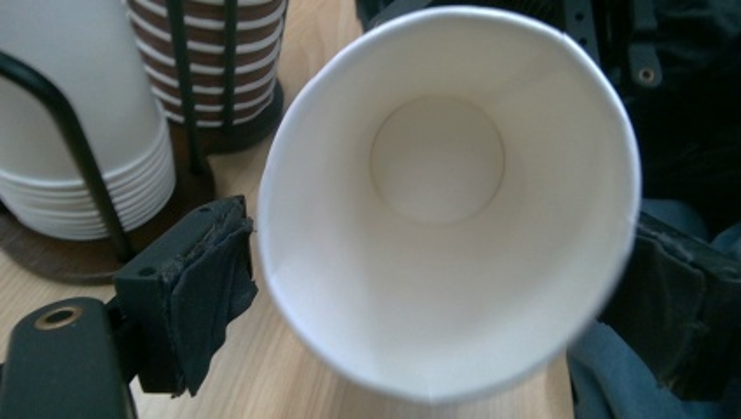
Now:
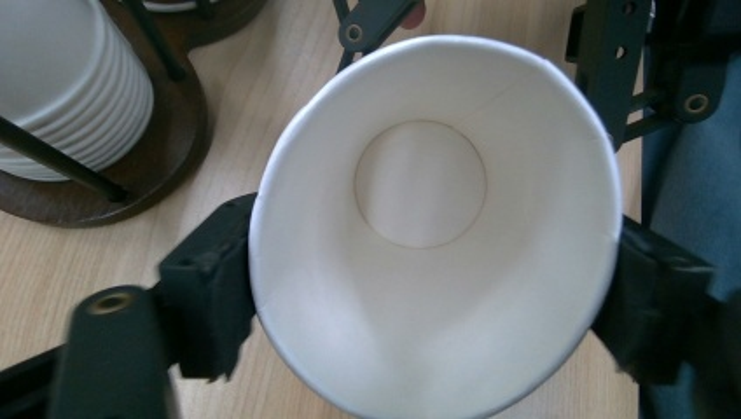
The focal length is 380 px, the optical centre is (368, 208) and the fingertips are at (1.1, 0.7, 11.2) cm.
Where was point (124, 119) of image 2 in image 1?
[153, 195]
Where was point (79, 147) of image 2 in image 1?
[122, 206]
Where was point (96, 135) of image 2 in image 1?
[132, 202]
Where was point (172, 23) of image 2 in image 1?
[204, 135]
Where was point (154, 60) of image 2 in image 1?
[184, 158]
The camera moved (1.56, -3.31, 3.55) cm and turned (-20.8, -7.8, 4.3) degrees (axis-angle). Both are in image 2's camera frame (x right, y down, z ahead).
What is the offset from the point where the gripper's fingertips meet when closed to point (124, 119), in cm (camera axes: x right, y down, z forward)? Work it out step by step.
In image 1: (153, 195)
Lens distortion: small
With the camera's turn undone = (153, 195) rotated by (20.8, 7.8, -4.3) degrees = (199, 70)
Disparity in x = 199 - 124 = 75 px
Pixels from centre = 199 - 368 = -169 px
Depth = (focal length × move right - pixels from centre × move ahead) / disparity = (380 × 1.56 - (-169) × 3.55) / 75 = (592.8 - (-599.95)) / 75 = 1192.75 / 75 = 15.9 cm
Right of the camera = (x - centre x) × depth / focal length = (124 - 368) × 15.9 / 380 = -10.2 cm
Down from the camera = (y - centre y) × depth / focal length = (119 - 208) × 15.9 / 380 = -3.7 cm
From the fingertips = (right, down, depth) - fingertips = (-10.2, -3.7, 15.9) - (1.1, 0.7, 11.2) = (-11.3, -4.4, 4.7) cm
Would closing now pinch that exact spot? no
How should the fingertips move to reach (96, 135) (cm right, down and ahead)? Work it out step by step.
In image 1: (132, 202)
Lens distortion: small
With the camera's turn undone = (132, 202) rotated by (20.8, 7.8, -4.3) degrees = (182, 79)
Disparity in x = 182 - 96 = 86 px
Pixels from centre = 182 - 368 = -186 px
Depth = (focal length × move right - pixels from centre × move ahead) / disparity = (380 × 1.56 - (-186) × 3.55) / 86 = (592.8 - (-660.3)) / 86 = 1253.1 / 86 = 14.6 cm
Right of the camera = (x - centre x) × depth / focal length = (96 - 368) × 14.6 / 380 = -10.5 cm
Down from the camera = (y - centre y) × depth / focal length = (135 - 208) × 14.6 / 380 = -2.8 cm
From the fingertips = (right, down, depth) - fingertips = (-10.5, -2.8, 14.6) - (1.1, 0.7, 11.2) = (-11.6, -3.5, 3.4) cm
Would closing now pinch that exact spot? no
